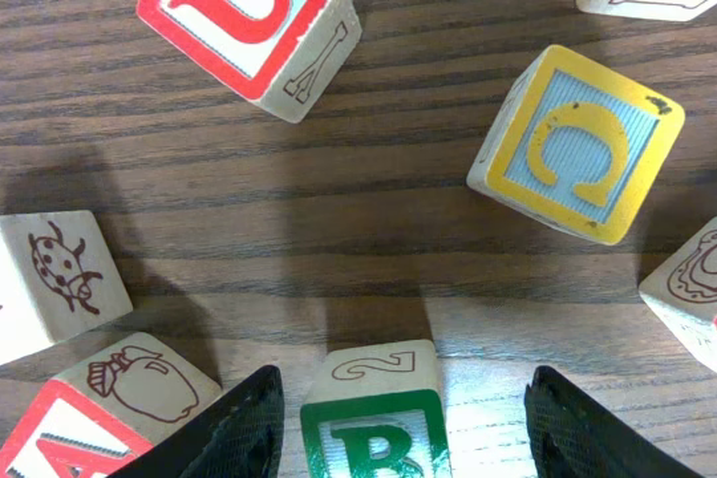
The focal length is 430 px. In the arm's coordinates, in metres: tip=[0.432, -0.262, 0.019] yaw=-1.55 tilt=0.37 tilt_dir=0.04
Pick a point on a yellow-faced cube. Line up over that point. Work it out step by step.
Yellow-faced cube: pixel (586, 128)
Where the gripper would land: (397, 391)
Error right in the picture: about 0.034 m
Error up in the picture: about 0.056 m
Picture right, in the arm's axes = (cos(yaw), sin(yaw)) = (cos(-1.55), sin(-1.55)) = (0.021, -1.000)
Picture up, in the arm's axes = (-sin(yaw), cos(yaw)) = (1.000, 0.021)
Move = error right * picture right + error up * picture up = 0.034 * (0.021, -1.000) + 0.056 * (1.000, 0.021) = (0.057, -0.033) m
New position = tip + move = (0.432, -0.262) + (0.057, -0.033) = (0.489, -0.295) m
Length of the move = sqrt(0.057^2 + (-0.033)^2) = 0.066 m
Already lined up (within 0.02 m)? 0.066 >= 0.02, so no
